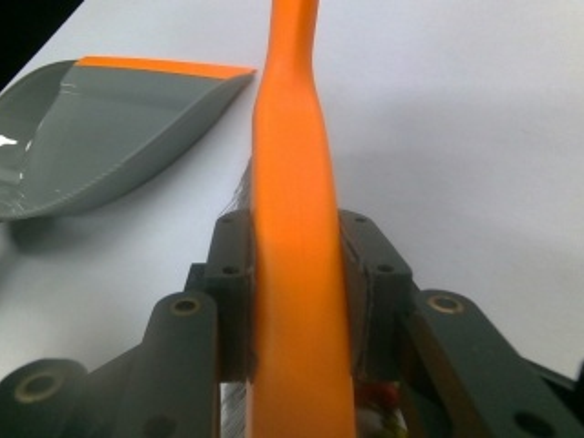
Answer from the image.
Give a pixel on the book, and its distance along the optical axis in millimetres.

Book not found

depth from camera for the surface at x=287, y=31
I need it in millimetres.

107

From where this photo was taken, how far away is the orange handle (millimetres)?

87

